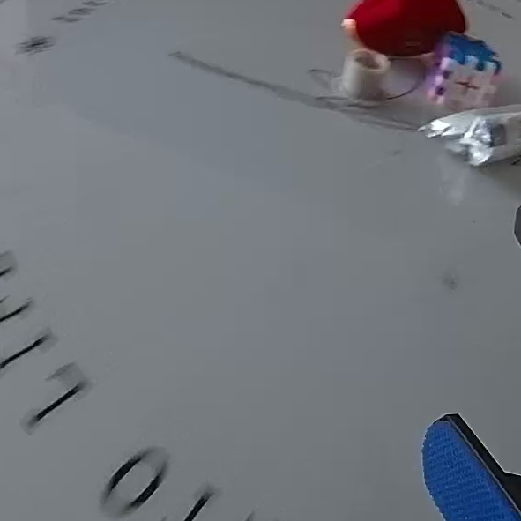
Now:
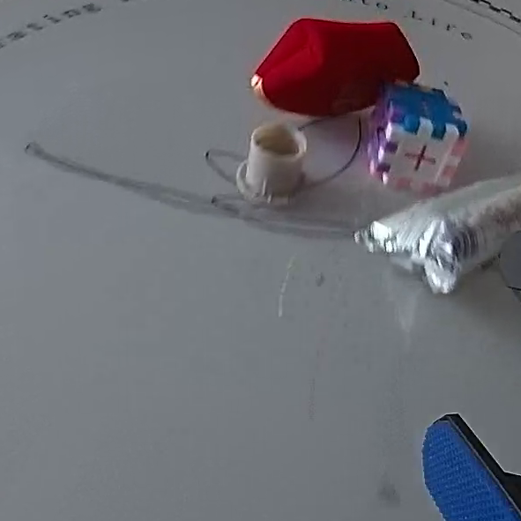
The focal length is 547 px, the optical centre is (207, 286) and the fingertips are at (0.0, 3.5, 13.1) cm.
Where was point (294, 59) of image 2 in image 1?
[378, 8]
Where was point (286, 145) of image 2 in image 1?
[372, 62]
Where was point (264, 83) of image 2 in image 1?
[355, 23]
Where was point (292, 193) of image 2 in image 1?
[375, 99]
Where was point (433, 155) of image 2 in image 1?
[476, 84]
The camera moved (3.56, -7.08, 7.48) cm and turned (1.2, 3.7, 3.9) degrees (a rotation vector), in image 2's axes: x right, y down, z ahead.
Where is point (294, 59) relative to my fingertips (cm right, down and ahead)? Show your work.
In image 1: (378, 8)
Lens distortion: too large to triangulate
Depth by eye ~ 23.4 cm
Right of the camera ~ 4.0 cm
Down from the camera ~ -10.4 cm
Offset = (right, down, depth) - fingertips = (4.0, -10.4, 23.4) - (0.0, 3.5, 13.1) = (4.0, -13.9, 10.3) cm
Between the fingers? no
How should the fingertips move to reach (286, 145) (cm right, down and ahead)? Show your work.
In image 1: (372, 62)
Lens distortion: too large to triangulate
Depth by eye ~ 23.2 cm
Right of the camera ~ 3.5 cm
Down from the camera ~ -6.2 cm
Offset = (right, down, depth) - fingertips = (3.5, -6.2, 23.2) - (0.0, 3.5, 13.1) = (3.5, -9.7, 10.1) cm
Between the fingers? no
